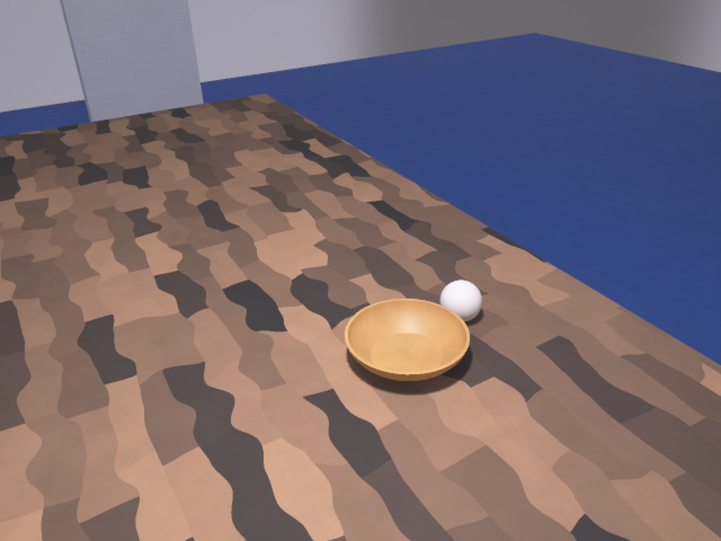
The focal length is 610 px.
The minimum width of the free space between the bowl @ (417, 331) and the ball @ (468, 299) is 1.2 centimetres.
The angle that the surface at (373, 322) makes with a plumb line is 42 degrees.
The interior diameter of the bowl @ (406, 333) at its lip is 14.6 centimetres.
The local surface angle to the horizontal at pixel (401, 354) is 0 degrees.
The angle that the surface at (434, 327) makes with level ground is 43 degrees.
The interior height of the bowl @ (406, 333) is 3.3 centimetres.
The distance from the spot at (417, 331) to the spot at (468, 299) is 8.0 centimetres.
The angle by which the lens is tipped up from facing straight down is 59 degrees.
